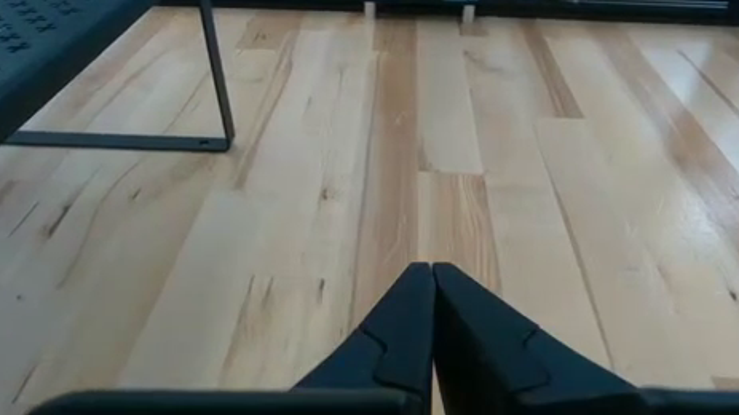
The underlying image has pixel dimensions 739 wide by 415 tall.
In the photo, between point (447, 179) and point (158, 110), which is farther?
point (158, 110)

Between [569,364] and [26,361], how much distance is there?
265mm

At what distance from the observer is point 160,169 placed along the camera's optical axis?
1.191 ft

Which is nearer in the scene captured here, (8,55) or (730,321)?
(8,55)

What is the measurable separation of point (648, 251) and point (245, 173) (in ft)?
0.863

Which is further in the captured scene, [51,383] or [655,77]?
[655,77]

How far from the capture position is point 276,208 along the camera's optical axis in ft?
1.084

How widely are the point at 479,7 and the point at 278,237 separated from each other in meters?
0.417

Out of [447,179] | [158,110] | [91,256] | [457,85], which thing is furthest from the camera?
[457,85]

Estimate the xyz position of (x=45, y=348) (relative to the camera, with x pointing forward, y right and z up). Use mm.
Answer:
(251, -155, -68)

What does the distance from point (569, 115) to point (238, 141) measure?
26.6cm

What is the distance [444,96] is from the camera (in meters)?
0.446

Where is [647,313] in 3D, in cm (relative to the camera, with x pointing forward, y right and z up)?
(26.5, 14.5, -5.5)

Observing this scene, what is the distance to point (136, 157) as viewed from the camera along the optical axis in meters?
0.375

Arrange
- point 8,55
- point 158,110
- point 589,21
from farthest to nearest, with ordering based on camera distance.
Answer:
point 589,21 → point 158,110 → point 8,55

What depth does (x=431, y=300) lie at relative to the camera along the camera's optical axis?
8.6cm

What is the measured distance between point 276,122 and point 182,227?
0.131 metres

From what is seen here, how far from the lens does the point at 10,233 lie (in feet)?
1.026

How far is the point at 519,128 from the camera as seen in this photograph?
1.326ft

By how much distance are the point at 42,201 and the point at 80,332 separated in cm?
12.3

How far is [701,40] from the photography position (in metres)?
0.545

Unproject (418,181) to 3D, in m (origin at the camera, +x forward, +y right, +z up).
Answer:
(0.353, 0.034, 0.018)

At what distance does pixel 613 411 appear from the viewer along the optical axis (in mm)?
37
